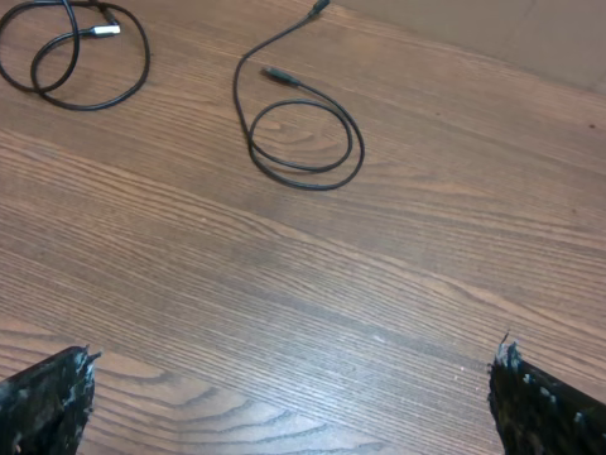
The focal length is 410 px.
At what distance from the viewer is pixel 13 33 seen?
1.517 ft

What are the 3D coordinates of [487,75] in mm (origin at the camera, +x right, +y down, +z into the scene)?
(260, -213, 576)

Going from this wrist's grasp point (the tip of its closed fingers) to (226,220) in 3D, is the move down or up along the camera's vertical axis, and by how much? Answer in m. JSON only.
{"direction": "up", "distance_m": 0.041}

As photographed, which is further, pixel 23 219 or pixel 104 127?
pixel 104 127

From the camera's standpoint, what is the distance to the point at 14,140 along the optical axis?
397 millimetres

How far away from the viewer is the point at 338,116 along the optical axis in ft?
1.597

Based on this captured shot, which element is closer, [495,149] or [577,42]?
[495,149]

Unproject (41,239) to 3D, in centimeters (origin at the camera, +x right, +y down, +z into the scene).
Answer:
(-23.0, 1.1, 35.6)

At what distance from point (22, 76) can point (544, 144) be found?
623 mm

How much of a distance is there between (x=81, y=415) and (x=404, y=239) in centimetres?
36.6

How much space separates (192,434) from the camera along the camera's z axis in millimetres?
306

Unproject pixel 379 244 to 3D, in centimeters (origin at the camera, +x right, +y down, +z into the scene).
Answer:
(7.7, 1.7, 41.3)

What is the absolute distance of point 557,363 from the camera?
1.265 ft

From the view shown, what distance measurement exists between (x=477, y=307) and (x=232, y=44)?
1.371 feet

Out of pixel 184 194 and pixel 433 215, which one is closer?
pixel 184 194

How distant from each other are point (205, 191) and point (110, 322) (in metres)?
0.149

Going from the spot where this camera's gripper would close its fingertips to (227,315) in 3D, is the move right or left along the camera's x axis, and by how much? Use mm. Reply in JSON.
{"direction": "left", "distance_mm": 63}

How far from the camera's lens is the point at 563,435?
0.072m

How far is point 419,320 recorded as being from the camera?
0.382m

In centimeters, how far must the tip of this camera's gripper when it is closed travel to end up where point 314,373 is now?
26.3

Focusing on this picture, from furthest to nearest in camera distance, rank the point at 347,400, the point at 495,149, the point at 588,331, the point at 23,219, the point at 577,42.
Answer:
the point at 577,42 > the point at 495,149 > the point at 588,331 > the point at 23,219 > the point at 347,400

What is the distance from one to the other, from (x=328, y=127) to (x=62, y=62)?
0.309m

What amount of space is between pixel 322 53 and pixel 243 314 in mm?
360

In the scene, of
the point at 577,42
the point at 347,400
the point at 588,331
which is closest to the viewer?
the point at 347,400

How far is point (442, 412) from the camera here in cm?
34.6

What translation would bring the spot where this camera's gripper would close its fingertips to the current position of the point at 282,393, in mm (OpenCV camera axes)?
(-15, 100, 236)

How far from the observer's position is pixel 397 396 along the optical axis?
0.346 m
